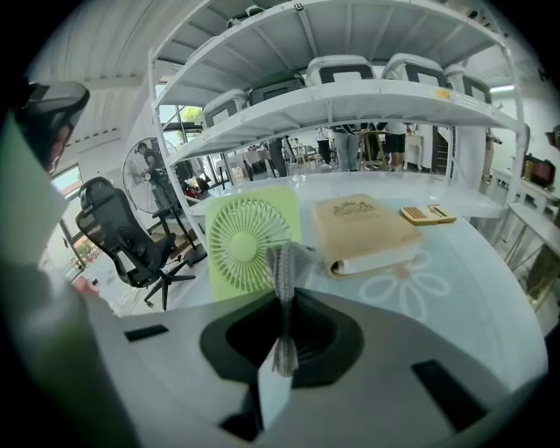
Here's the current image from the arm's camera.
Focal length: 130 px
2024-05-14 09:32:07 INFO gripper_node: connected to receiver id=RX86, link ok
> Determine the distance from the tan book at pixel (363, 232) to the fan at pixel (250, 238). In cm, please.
~17.6 cm.
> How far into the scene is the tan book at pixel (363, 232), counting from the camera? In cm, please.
~19.7 cm.
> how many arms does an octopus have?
An octopus has eight arms.
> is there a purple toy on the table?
No, there's no purple toy on the table.
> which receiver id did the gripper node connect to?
RX86
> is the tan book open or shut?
The tan book is shut.
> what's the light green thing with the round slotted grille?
It's a small fan.
